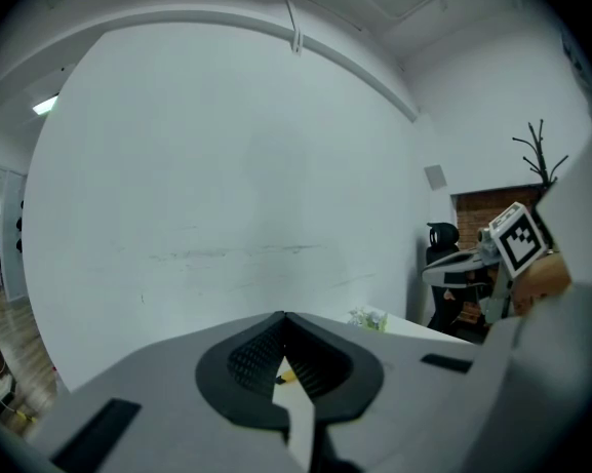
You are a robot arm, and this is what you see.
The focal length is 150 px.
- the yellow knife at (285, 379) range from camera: 28.8cm
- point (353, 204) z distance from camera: 62.4cm
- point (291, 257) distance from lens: 49.2cm
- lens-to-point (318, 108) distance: 55.4cm
